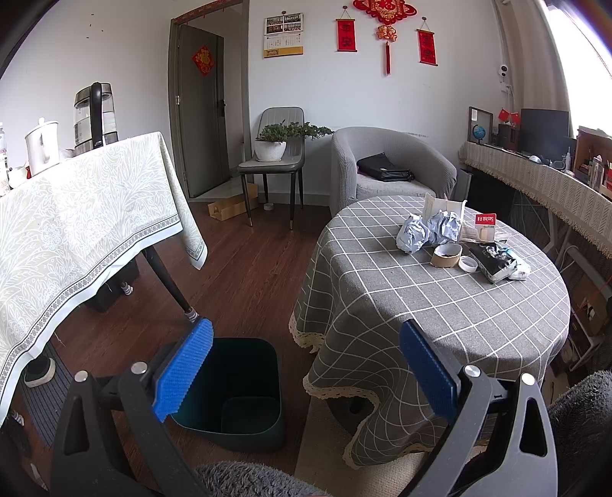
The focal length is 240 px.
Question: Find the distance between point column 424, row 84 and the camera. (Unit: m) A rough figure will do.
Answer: 1.24

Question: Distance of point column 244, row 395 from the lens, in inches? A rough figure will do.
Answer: 24

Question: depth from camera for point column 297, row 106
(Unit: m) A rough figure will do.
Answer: 1.54

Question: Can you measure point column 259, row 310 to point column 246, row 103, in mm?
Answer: 1623

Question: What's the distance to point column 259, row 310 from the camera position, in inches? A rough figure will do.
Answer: 37

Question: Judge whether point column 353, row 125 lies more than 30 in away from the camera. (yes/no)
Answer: Yes

